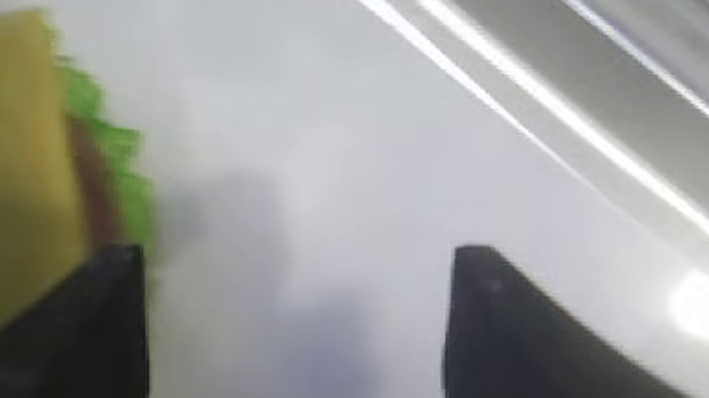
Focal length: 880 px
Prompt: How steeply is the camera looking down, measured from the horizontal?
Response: 89°

